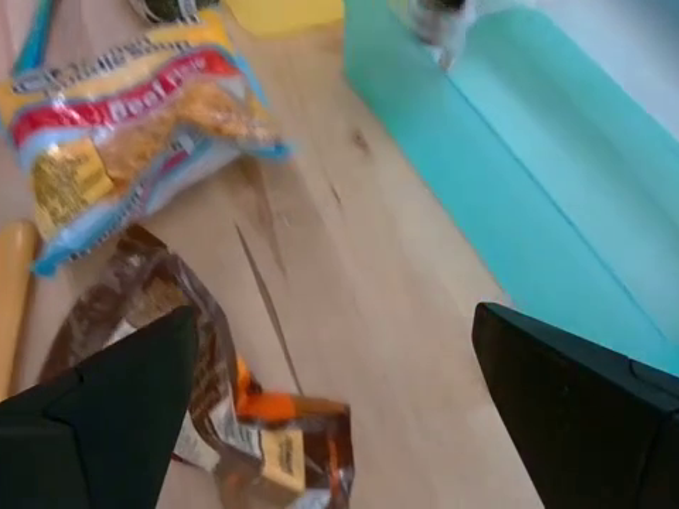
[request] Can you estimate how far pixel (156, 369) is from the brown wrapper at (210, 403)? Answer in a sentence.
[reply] The brown wrapper at (210, 403) and pixel (156, 369) sit about 7.5 cm from each other.
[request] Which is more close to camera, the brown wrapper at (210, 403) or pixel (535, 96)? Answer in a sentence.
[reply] Of the brown wrapper at (210, 403) and pixel (535, 96), the one in front from the camera's view is the brown wrapper at (210, 403).
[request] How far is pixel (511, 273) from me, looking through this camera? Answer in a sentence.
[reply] The distance between the lens and pixel (511, 273) is 22.5 cm.
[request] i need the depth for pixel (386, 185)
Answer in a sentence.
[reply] Measured from the camera, pixel (386, 185) is 25.6 cm away.
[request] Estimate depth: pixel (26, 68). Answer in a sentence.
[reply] The distance from the camera to pixel (26, 68) comes out to 25.3 cm.
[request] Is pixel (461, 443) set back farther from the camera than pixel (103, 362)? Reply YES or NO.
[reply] YES
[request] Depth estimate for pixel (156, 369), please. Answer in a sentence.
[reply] From where the picture was taken, pixel (156, 369) is about 8.0 cm away.
